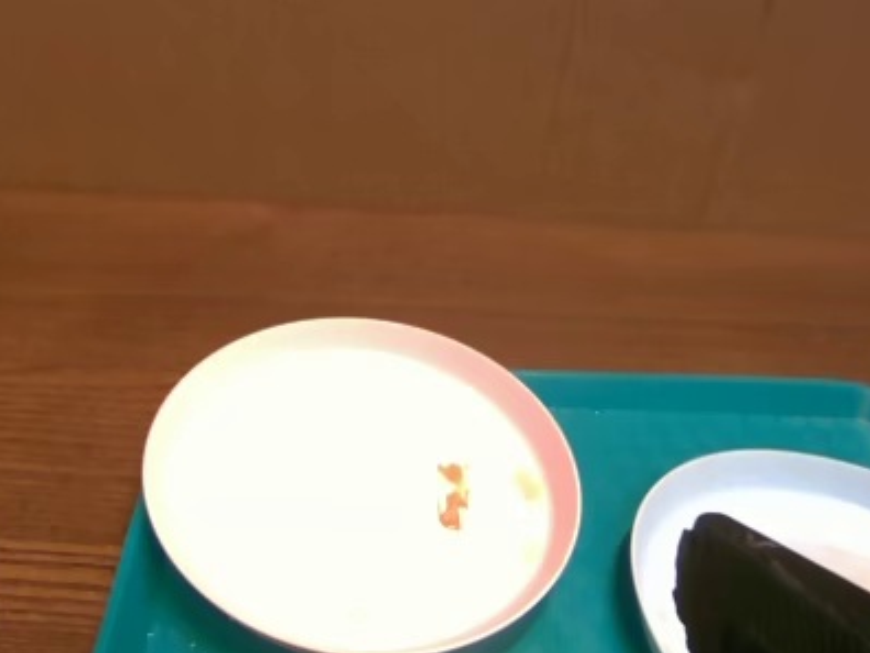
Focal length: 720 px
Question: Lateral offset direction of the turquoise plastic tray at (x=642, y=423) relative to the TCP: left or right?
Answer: Right

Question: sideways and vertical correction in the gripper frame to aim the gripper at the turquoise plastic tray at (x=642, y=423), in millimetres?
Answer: Right: 166 millimetres, then down: 160 millimetres

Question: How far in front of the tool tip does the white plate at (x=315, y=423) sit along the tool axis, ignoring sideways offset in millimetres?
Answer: 217 millimetres

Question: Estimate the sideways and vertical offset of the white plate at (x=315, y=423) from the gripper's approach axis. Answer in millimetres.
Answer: Left: 10 millimetres, then down: 140 millimetres

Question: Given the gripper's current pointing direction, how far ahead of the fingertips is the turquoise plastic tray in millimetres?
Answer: 243 millimetres

